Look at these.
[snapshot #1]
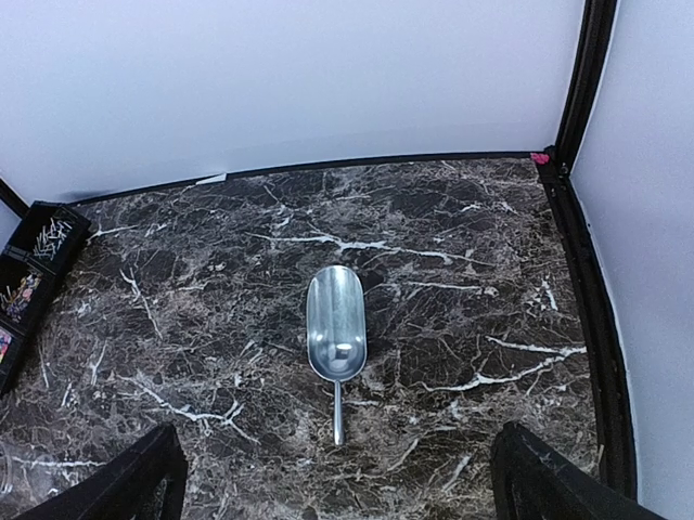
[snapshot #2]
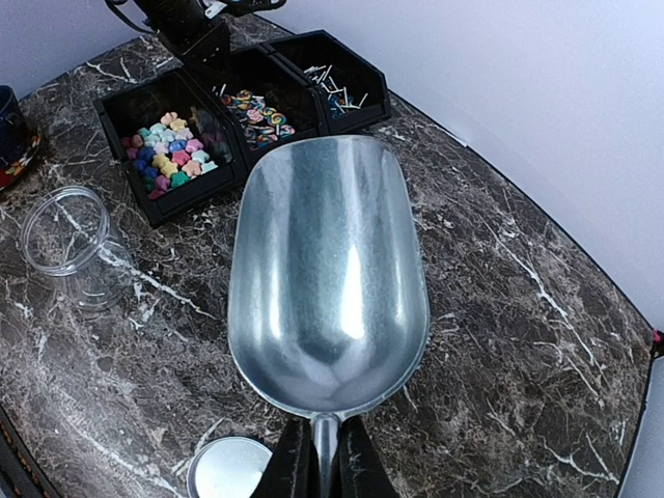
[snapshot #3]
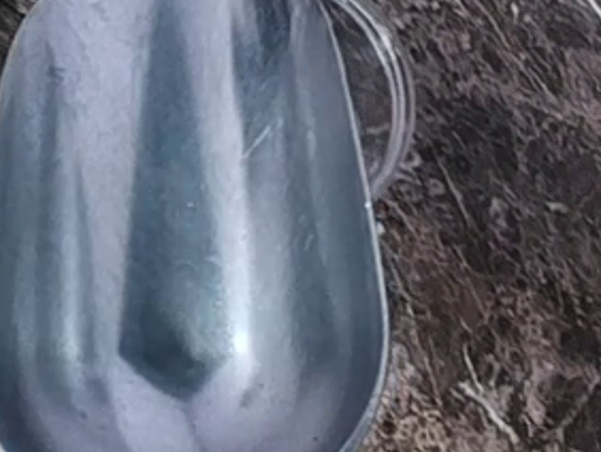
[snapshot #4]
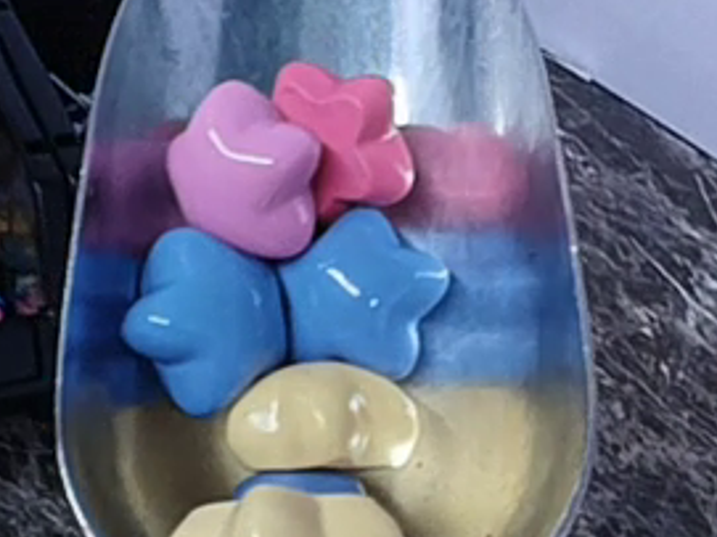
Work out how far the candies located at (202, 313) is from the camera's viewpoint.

around 12.3 cm

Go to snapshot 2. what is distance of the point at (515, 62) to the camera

around 42.0 cm

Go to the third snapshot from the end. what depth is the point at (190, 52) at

around 34.1 cm

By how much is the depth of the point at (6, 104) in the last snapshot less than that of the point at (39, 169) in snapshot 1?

34.7 cm

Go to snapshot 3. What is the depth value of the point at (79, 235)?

around 11.7 cm

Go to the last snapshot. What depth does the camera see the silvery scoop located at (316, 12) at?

around 14.7 cm

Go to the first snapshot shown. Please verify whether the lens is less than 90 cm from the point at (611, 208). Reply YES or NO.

YES

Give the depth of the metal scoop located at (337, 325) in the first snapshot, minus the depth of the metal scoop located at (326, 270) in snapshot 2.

23.7 cm

